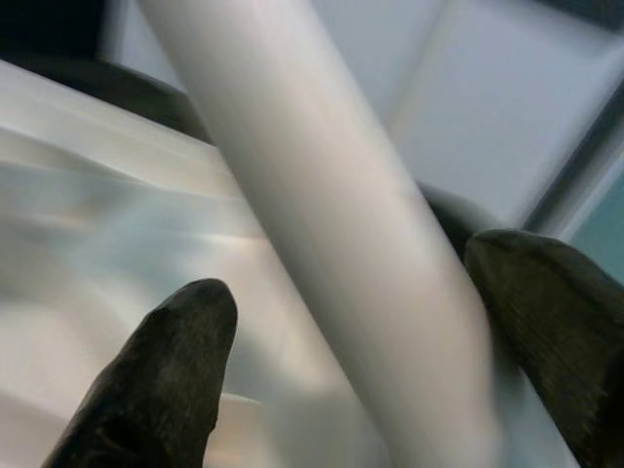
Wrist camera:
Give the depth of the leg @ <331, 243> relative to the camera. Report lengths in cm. 8.0
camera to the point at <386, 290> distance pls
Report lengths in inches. 3.1
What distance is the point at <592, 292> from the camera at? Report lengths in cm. 6.4
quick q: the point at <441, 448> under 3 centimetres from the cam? no
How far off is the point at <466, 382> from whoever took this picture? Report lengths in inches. 3.0
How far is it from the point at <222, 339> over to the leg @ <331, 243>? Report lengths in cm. 3.1
